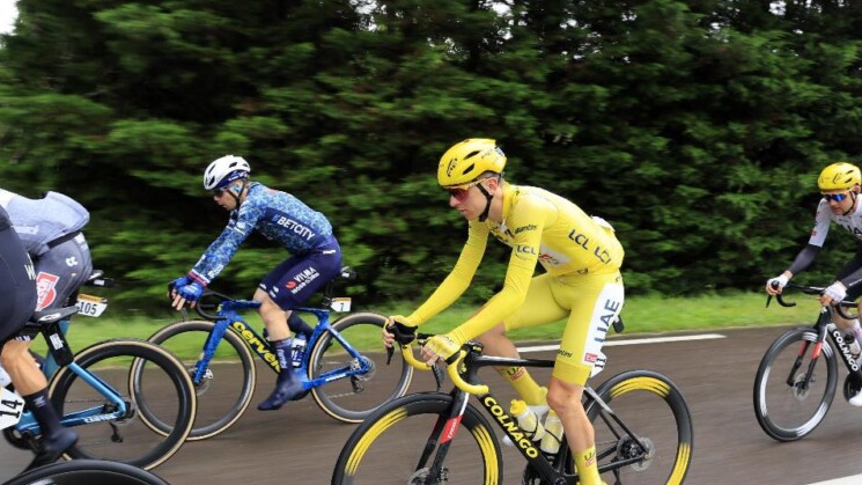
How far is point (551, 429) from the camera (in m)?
4.238
